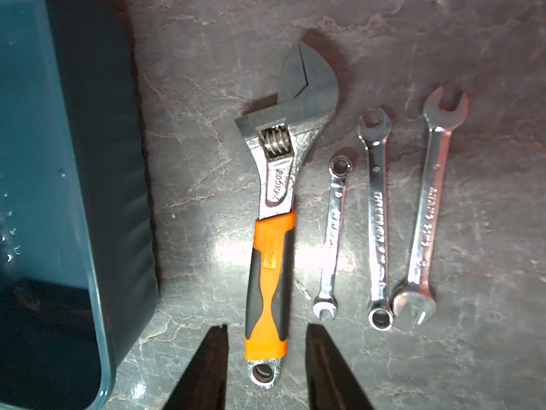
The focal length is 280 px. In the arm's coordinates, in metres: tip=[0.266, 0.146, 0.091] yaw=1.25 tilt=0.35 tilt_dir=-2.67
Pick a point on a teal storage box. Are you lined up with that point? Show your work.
Teal storage box: pixel (12, 256)
Going straight down, the gripper lands at: (299, 243)
Error right in the image ≈ -0.228 m
Error up in the image ≈ -0.031 m
Image right, in the arm's axes = (cos(yaw), sin(yaw)) = (cos(1.25), sin(1.25)) = (0.315, 0.949)
Image up, in the arm's axes = (-sin(yaw), cos(yaw)) = (-0.949, 0.315)
Move = error right · image right + error up · image up = -0.228 · (0.315, 0.949) + (-0.031) · (-0.949, 0.315) = (-0.042, -0.226) m
Goal = tip + move = (0.266, 0.146) + (-0.042, -0.226) = (0.224, -0.080) m
Length of the move = √((-0.042)² + (-0.226)²) = 0.230 m
Lined up (within 0.02 m)? 0.230 ≥ 0.02, so no
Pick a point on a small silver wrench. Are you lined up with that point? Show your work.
Small silver wrench: pixel (415, 295)
Going straight down, the gripper lands at: (299, 243)
Error right in the image ≈ 0.067 m
Error up in the image ≈ -0.022 m
Image right, in the arm's axes = (cos(yaw), sin(yaw)) = (cos(1.25), sin(1.25)) = (0.315, 0.949)
Image up, in the arm's axes = (-sin(yaw), cos(yaw)) = (-0.949, 0.315)
Move = error right · image right + error up · image up = 0.067 · (0.315, 0.949) + (-0.022) · (-0.949, 0.315) = (0.042, 0.057) m
Goal = tip + move = (0.266, 0.146) + (0.042, 0.057) = (0.308, 0.203) m
Length of the move = √(0.042² + 0.057²) = 0.071 m
Lined up (within 0.02 m)? 0.071 ≥ 0.02, so no
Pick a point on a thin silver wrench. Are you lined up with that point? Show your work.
Thin silver wrench: pixel (373, 136)
Going straight down, the gripper lands at: (299, 243)
Error right in the image ≈ 0.038 m
Error up in the image ≈ 0.062 m
Image right, in the arm's axes = (cos(yaw), sin(yaw)) = (cos(1.25), sin(1.25)) = (0.315, 0.949)
Image up, in the arm's axes = (-sin(yaw), cos(yaw)) = (-0.949, 0.315)
Move = error right · image right + error up · image up = 0.038 · (0.315, 0.949) + 0.062 · (-0.949, 0.315) = (-0.047, 0.056) m
Goal = tip + move = (0.266, 0.146) + (-0.047, 0.056) = (0.219, 0.202) m
Length of the move = √((-0.047)² + 0.056²) = 0.073 m
Lined up (within 0.02 m)? 0.073 ≥ 0.02, so no
